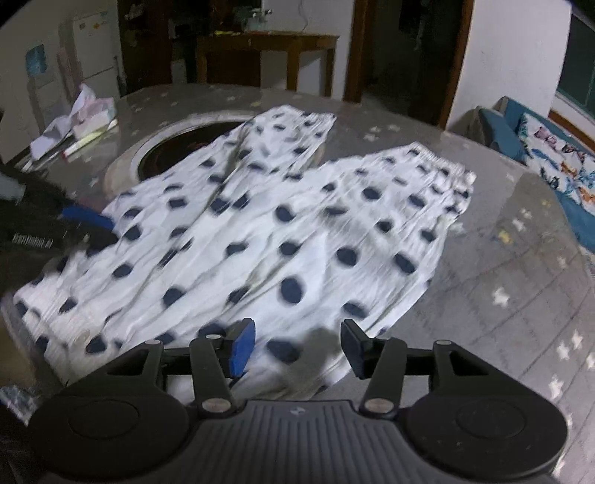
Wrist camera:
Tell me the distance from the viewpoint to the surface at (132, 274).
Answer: Approximately 19.4 cm
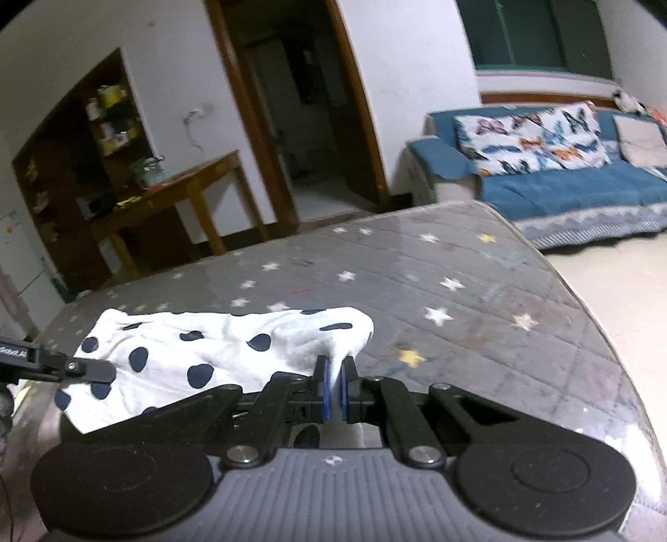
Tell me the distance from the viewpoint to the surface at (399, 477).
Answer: Approximately 4.9 cm
